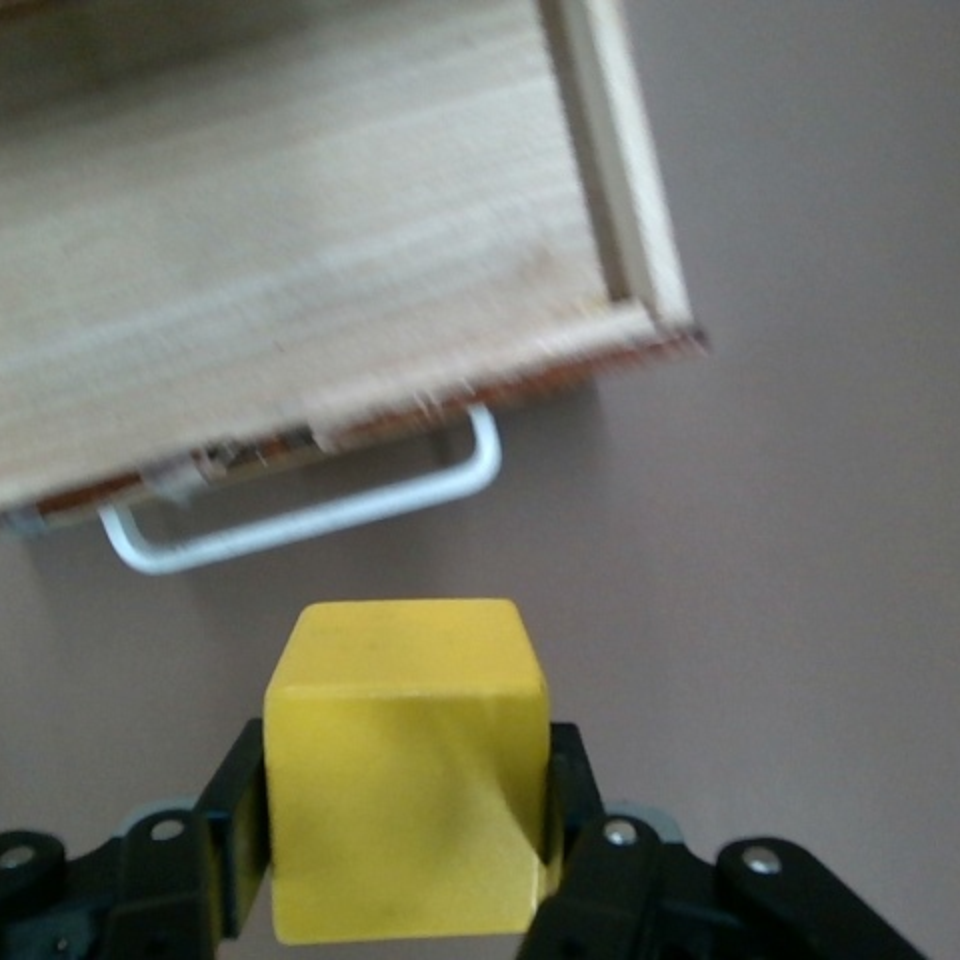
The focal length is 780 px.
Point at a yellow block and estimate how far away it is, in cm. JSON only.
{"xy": [405, 705], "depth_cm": 13.3}
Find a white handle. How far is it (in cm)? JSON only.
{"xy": [467, 479], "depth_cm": 31.3}
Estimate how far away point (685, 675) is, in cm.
46.4
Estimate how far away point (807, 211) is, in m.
0.428
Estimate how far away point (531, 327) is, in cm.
32.8
